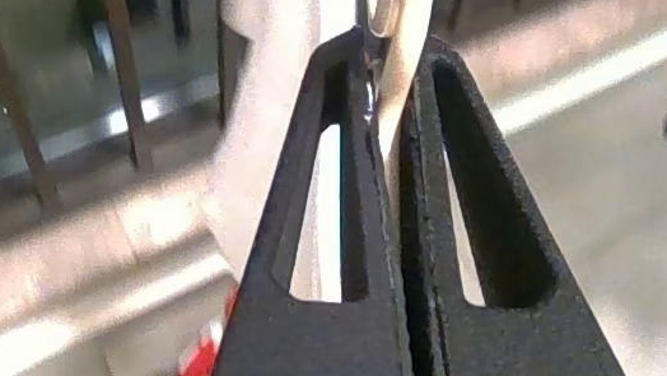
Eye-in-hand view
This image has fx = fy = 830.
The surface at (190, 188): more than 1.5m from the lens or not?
No
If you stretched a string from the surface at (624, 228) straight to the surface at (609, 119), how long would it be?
Close to 0.2m.
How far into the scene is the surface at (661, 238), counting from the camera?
Its depth is about 1.4m.
